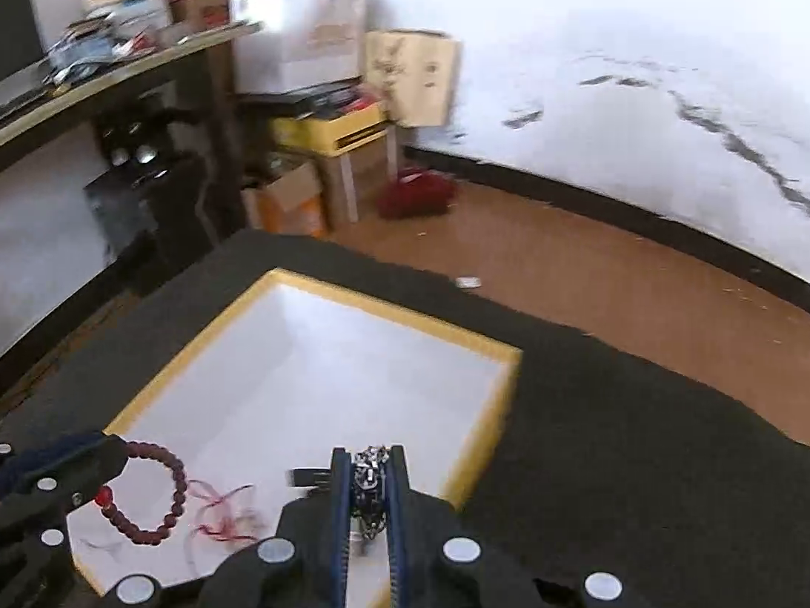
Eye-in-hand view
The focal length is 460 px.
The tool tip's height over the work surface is 0.235 metres.
